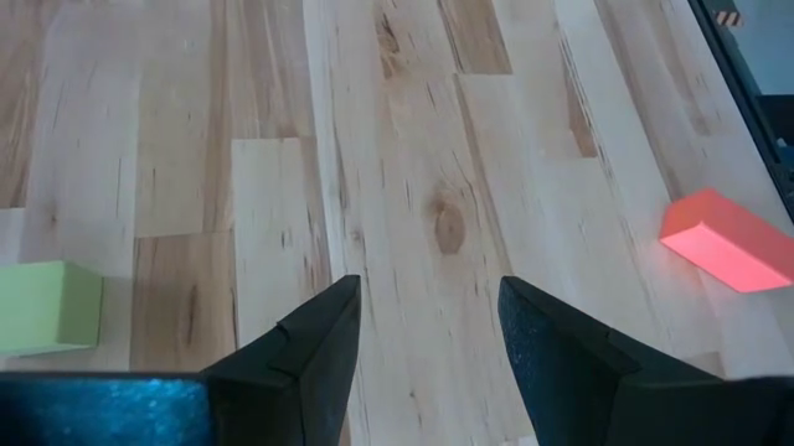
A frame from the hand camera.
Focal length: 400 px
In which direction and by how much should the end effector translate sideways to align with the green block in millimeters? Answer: left by 136
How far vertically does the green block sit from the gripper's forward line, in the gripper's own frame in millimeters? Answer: down by 20
